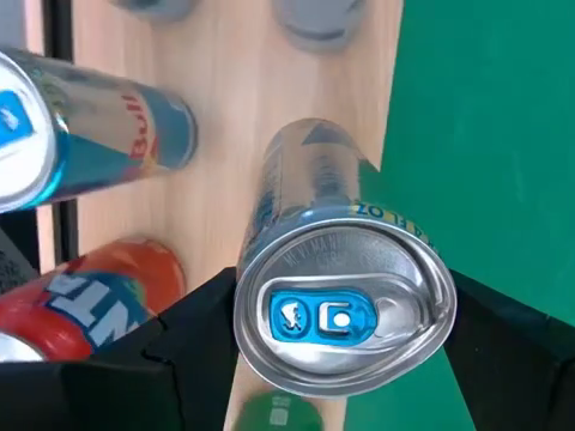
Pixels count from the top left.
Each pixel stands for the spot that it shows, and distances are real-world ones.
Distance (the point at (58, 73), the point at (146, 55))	11.9 cm
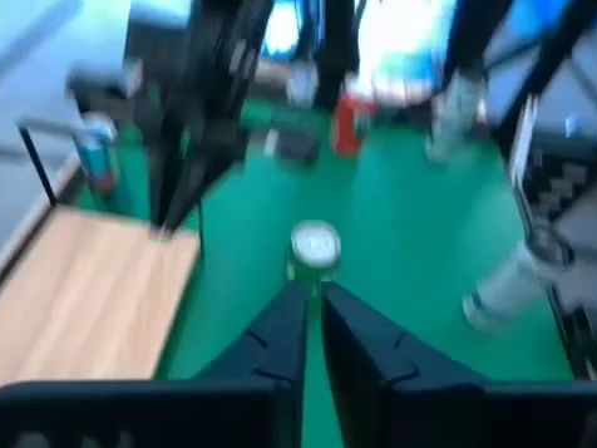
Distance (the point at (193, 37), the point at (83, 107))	11.6 cm
